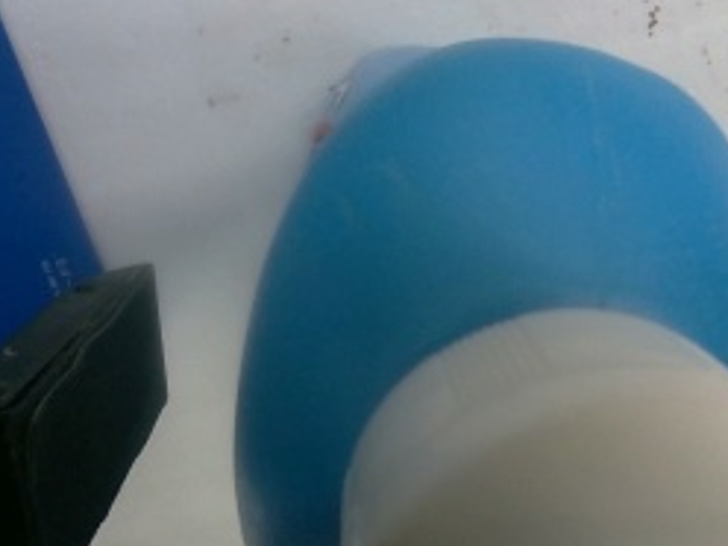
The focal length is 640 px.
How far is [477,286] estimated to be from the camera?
0.226 ft

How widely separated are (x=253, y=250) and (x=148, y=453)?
0.297 feet

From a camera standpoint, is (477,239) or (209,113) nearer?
(477,239)

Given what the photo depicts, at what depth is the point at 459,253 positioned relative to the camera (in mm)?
69

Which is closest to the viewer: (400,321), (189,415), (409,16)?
(400,321)

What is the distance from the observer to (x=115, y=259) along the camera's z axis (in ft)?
0.722

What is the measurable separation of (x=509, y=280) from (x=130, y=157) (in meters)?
0.174

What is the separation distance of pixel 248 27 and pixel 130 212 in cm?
7.3

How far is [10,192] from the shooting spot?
173 millimetres

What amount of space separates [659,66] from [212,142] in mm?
150

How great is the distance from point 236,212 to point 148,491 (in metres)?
0.117

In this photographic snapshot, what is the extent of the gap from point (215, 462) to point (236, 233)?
0.298 feet

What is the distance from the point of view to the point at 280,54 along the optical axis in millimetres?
204

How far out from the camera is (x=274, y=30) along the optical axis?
201mm

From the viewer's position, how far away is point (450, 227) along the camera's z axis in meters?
0.070

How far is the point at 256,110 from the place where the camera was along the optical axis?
0.208m

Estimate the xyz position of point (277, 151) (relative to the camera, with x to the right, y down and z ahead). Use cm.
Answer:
(-2.9, -4.1, 21.3)

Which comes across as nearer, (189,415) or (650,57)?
(650,57)

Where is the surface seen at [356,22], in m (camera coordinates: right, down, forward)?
(-0.002, -0.081, 0.202)

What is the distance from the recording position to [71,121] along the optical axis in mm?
206

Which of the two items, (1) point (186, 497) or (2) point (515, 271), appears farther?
(1) point (186, 497)

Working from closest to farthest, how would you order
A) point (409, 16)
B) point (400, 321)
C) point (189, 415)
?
point (400, 321) → point (409, 16) → point (189, 415)

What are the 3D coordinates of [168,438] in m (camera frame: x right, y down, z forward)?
(-0.074, 0.063, 0.242)
